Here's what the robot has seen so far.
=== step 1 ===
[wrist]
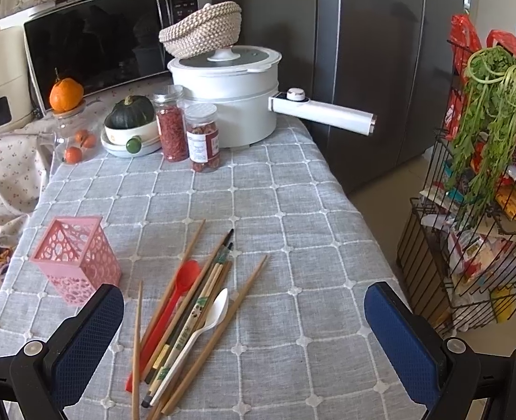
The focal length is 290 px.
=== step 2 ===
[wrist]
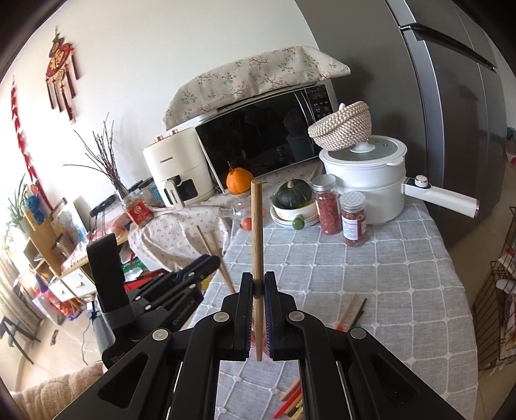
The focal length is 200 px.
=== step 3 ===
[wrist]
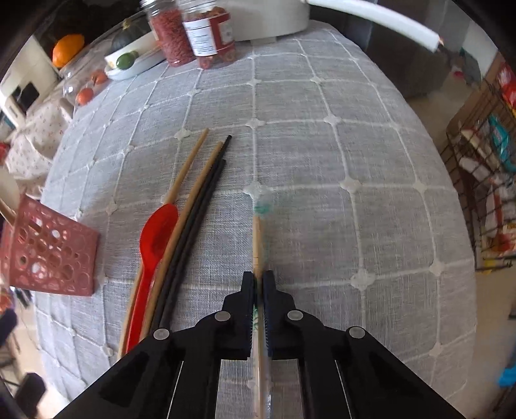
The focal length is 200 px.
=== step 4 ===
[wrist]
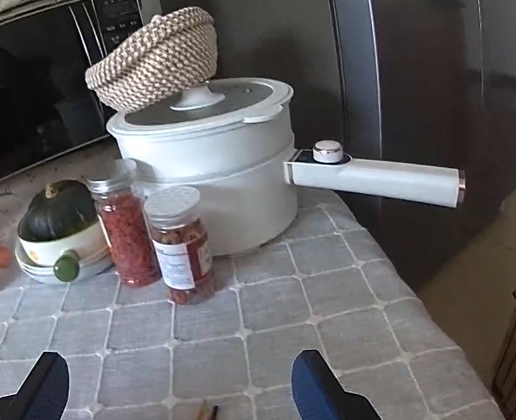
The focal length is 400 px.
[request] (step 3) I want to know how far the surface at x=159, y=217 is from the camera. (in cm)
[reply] 13.4cm
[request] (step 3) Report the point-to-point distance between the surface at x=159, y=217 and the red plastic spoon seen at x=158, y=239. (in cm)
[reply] 1.6cm
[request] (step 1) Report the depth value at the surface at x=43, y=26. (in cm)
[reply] 41.2cm
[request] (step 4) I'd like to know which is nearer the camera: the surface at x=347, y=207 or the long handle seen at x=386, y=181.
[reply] The long handle seen at x=386, y=181
